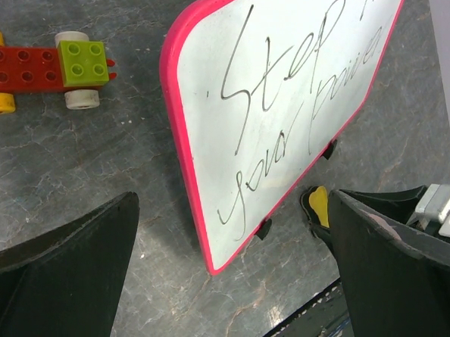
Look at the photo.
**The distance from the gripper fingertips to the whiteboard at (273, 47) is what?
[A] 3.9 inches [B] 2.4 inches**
A

